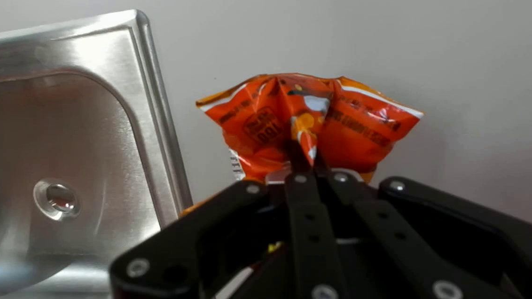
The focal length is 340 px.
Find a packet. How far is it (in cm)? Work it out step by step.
Pixel: (345, 122)
Opposite edges: (221, 127), (412, 127)
Span in pixels = 412 - 221 = 191 px
Real span: about 8.4 cm
Depth = focal length * real span / span in pixels = 340 * 8.4 / 191 = 15.0 cm
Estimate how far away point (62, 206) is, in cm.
46.3
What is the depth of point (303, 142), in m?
0.146
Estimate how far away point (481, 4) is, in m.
0.197
